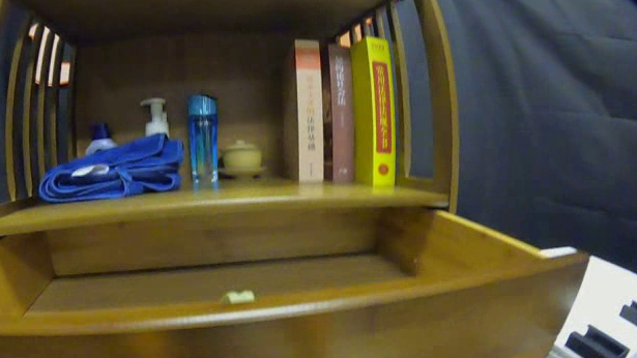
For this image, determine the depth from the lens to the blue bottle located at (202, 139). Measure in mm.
597 millimetres
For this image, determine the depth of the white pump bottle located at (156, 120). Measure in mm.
587 millimetres
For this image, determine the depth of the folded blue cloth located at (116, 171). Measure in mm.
368 millimetres
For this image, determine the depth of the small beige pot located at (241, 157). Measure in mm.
589 millimetres
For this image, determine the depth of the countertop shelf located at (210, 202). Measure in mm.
308 millimetres
